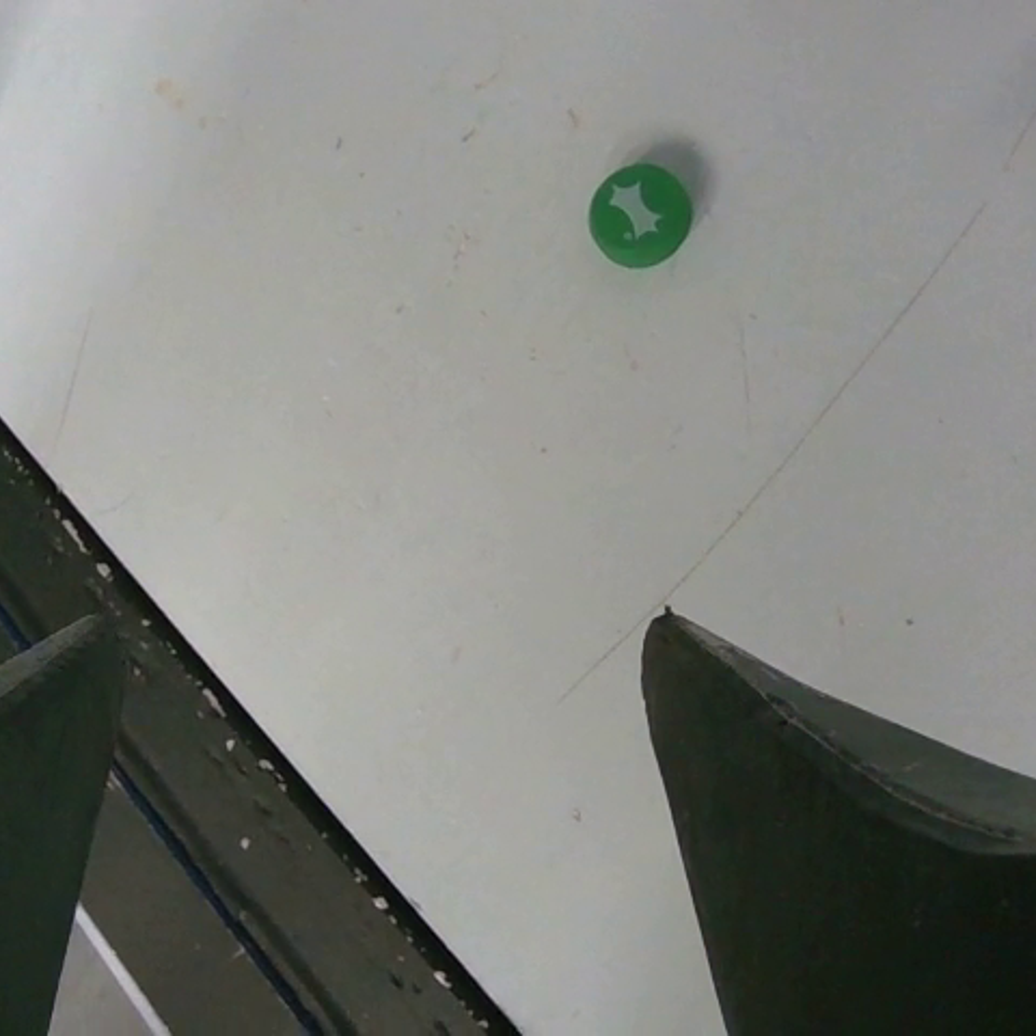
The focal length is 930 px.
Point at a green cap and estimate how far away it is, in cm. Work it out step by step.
Pixel: (639, 203)
Endpoints: (590, 215), (691, 215)
Apparent size = 691 - 590 = 101 px
True size ~ 3.0 cm
Distance = focal length * true size / apparent size = 930 * 3.0 / 101 = 27.6 cm
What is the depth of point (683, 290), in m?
0.286
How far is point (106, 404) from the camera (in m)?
0.400
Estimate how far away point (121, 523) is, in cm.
39.6
